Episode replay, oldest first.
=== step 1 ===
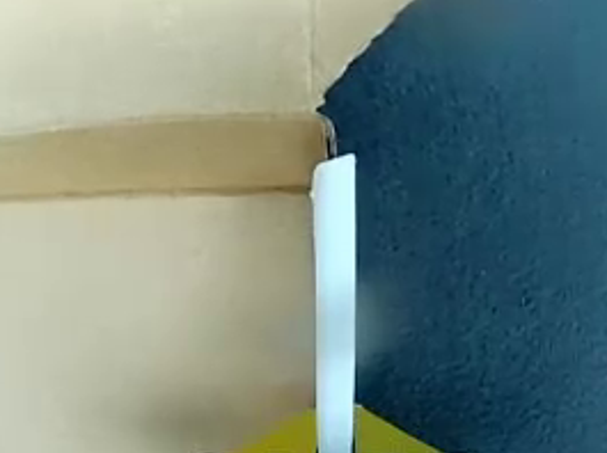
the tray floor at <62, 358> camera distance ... 10 centimeters
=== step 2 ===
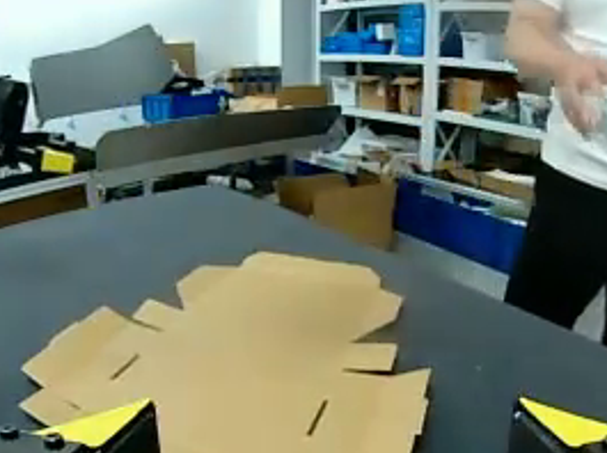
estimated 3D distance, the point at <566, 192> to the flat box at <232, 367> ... 63 centimeters
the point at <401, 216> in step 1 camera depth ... 11 centimeters
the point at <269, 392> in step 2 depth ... 39 centimeters
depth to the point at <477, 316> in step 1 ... 11 centimeters
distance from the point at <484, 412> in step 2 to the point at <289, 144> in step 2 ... 233 centimeters
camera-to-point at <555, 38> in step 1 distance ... 11 centimeters
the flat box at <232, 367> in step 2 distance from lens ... 43 centimeters
